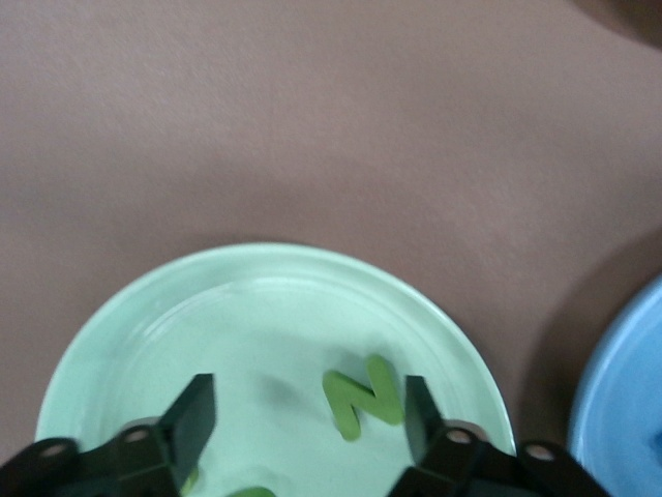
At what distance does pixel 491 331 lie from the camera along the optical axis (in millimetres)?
181

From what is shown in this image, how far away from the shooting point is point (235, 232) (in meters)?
0.18

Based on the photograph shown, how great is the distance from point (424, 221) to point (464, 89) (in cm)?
5.9

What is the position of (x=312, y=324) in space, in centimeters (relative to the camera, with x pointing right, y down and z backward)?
(-0.9, 3.2, -17.7)

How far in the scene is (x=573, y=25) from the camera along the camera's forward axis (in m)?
0.17

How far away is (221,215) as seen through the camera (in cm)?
17.9

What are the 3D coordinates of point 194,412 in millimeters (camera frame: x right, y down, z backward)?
(-47, 54, -134)

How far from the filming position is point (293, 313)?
17.6 centimetres

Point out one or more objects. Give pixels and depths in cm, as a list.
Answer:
- green plate [260, 312]: 17.7 cm

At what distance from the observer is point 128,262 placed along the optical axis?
0.598ft

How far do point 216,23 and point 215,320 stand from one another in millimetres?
128

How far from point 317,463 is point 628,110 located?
0.21m

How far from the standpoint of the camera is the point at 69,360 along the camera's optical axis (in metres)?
0.16

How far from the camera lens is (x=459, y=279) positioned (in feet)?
0.59

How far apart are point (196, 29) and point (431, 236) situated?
0.446 feet
